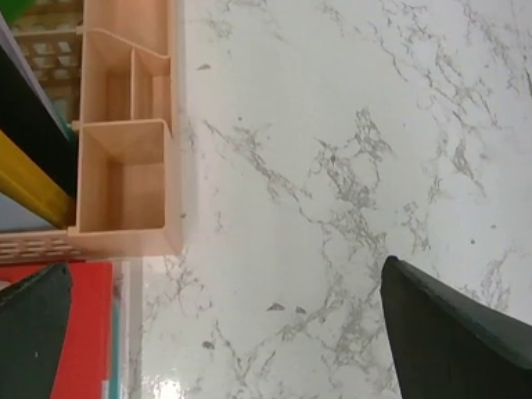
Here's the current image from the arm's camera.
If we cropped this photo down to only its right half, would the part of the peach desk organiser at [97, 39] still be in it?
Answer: No.
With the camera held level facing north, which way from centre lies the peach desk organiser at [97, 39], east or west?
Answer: West.
